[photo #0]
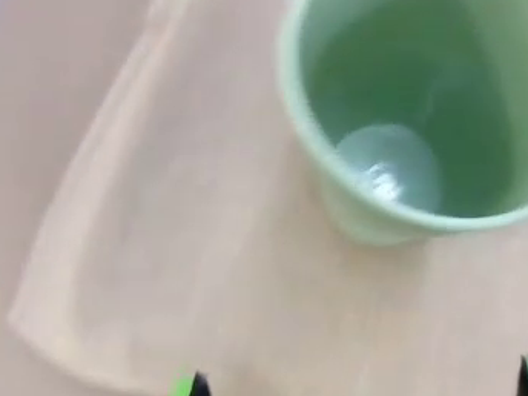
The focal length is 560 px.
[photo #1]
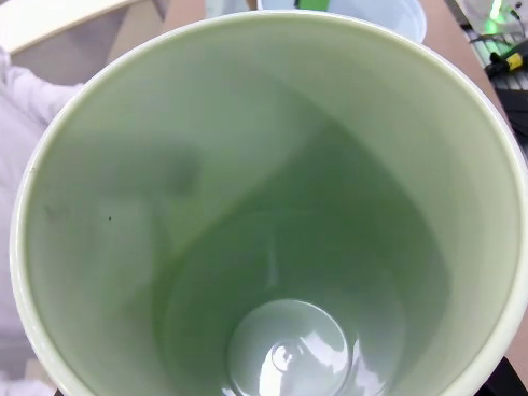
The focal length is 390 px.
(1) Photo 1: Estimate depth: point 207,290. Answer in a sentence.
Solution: It's roughly 15.3 centimetres from the lens.
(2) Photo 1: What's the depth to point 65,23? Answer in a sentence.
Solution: It's roughly 102.8 centimetres from the lens.
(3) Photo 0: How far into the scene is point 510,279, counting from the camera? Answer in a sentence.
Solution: The camera is 27.6 centimetres from point 510,279.
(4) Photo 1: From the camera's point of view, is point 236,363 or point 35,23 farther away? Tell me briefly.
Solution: Point 35,23.
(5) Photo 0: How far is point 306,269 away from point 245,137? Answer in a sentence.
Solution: It's about 7.7 centimetres.
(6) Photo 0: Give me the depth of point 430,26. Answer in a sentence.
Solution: That's 18.9 centimetres.
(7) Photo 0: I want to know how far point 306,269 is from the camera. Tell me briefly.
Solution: Somewhere near 28.3 centimetres.
